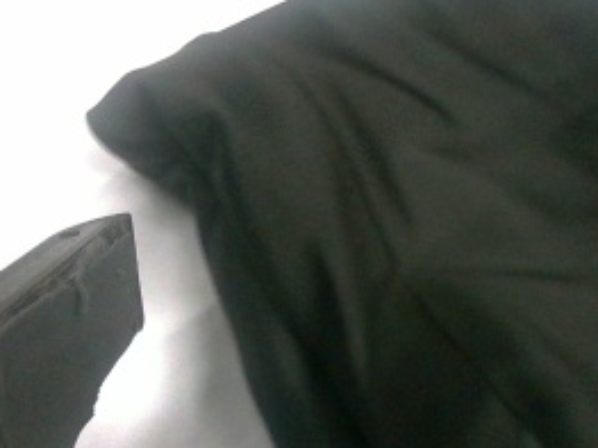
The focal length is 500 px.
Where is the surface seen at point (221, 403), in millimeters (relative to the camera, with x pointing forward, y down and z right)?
(120, 43, -18)

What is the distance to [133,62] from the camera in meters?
0.15

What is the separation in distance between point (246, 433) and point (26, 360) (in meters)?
0.07

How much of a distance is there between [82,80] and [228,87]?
0.05m

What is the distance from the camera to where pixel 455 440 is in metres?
0.10

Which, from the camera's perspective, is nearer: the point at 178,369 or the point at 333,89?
the point at 178,369

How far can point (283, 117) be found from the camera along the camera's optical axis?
133 mm

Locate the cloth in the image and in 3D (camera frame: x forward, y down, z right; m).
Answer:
(446,242), at (0.128, 0.005, 0.039)

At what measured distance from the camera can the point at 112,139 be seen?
0.12 metres

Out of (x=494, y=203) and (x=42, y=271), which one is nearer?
(x=42, y=271)

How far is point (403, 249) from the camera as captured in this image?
0.12 metres

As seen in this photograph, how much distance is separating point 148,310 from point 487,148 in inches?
4.39

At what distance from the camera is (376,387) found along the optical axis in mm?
102

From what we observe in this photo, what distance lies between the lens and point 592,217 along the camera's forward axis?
5.92 inches

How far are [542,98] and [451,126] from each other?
4.0cm

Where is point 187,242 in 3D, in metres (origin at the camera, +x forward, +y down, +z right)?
(0.116, 0.004, -0.025)

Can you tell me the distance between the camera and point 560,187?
154mm

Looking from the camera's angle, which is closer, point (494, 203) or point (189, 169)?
point (189, 169)
